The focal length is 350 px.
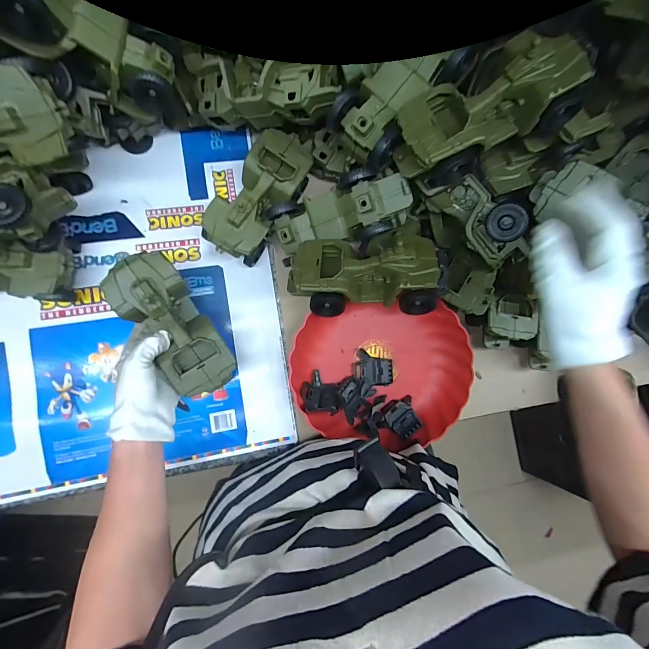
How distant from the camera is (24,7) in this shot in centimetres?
30.7

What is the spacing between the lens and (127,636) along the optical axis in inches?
11.41

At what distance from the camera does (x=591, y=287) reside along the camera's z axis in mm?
289

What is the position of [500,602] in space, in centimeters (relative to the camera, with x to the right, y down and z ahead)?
(9.3, 14.7, 18.7)

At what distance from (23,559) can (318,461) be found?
3.132 feet

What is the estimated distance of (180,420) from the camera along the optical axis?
0.483 metres

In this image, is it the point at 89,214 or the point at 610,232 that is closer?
the point at 610,232

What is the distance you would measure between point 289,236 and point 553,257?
0.300m

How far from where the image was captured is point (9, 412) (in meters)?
0.457

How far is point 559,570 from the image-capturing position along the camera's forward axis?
1.239m

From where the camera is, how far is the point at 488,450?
1398 millimetres

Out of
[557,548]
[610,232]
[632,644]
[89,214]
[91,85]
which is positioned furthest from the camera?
[557,548]

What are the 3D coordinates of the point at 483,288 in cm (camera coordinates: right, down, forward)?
(20.5, -4.7, 45.7)

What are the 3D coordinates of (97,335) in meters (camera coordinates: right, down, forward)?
(-0.310, 0.015, 0.484)

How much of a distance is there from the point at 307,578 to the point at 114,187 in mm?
528

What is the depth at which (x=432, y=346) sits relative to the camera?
0.529 metres

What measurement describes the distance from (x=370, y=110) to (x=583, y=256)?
264 millimetres

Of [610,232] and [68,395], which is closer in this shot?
[610,232]

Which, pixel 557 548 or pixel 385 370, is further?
pixel 557 548

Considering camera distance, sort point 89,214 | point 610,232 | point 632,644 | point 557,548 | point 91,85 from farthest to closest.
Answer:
1. point 557,548
2. point 89,214
3. point 91,85
4. point 610,232
5. point 632,644

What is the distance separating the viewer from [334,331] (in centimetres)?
52.2

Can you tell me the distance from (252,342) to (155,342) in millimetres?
140

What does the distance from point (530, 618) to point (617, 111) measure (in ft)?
1.769
